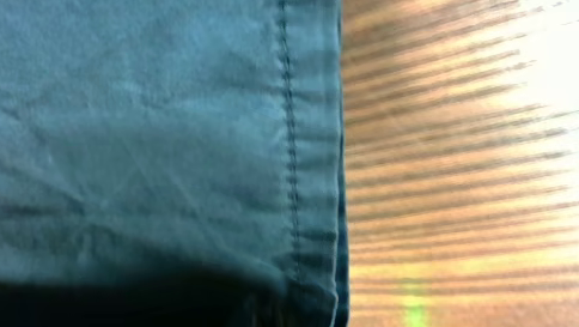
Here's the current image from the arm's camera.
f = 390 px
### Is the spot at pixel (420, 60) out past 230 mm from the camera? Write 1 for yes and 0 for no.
0

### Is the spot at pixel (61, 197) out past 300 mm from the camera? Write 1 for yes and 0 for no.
0

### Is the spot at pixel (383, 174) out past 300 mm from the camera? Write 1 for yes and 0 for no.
0

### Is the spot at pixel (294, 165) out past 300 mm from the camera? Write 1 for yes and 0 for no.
0

